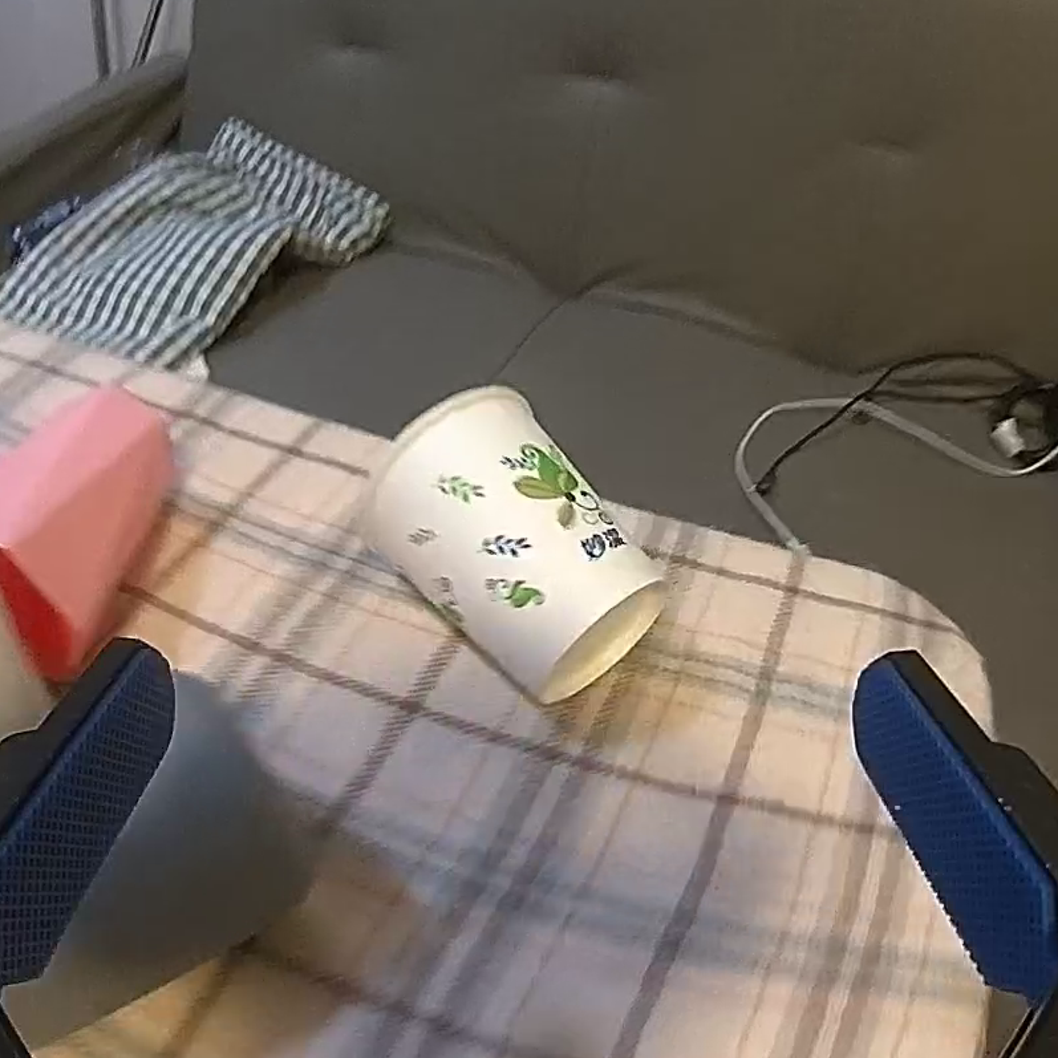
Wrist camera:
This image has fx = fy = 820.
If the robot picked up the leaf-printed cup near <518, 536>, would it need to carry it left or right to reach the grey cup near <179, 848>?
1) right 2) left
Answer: 2) left
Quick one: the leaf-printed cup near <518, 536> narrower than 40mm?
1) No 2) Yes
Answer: 1) No
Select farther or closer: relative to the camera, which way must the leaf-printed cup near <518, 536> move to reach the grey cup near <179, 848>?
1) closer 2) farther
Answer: 1) closer
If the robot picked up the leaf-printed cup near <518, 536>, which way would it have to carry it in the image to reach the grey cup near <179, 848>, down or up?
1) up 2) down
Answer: 2) down
